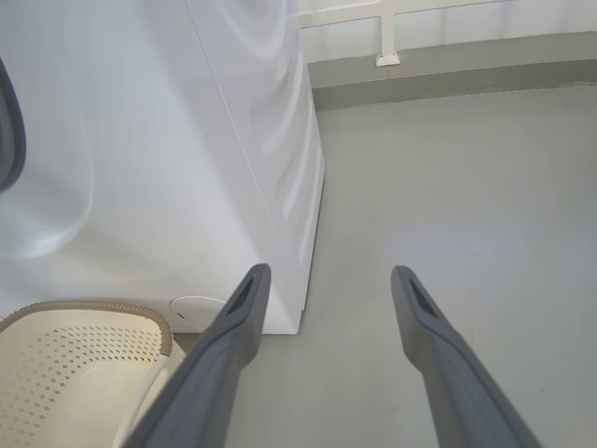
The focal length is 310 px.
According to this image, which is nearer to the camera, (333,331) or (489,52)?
(333,331)

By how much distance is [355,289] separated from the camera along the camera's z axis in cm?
44.7

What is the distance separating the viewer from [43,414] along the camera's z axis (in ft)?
1.388

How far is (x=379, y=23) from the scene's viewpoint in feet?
2.569

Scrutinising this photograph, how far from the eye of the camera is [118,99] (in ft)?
0.641

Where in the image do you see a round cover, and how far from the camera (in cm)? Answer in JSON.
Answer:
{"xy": [194, 311], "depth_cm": 38.9}

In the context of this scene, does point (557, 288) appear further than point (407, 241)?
No

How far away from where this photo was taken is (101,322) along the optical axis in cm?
39.8

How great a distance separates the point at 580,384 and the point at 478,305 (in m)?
0.127

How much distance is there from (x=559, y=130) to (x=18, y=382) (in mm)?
1039

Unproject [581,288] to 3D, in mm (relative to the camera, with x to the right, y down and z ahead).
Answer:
(369, 84, 359)

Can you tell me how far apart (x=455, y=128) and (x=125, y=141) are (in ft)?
2.300

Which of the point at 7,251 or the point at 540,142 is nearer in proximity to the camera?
the point at 7,251

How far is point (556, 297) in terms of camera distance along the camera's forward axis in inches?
14.16

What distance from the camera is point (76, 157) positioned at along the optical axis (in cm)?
25.2

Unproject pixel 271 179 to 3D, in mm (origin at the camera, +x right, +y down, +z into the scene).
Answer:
(-29, -48, 331)

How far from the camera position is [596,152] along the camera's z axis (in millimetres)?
527
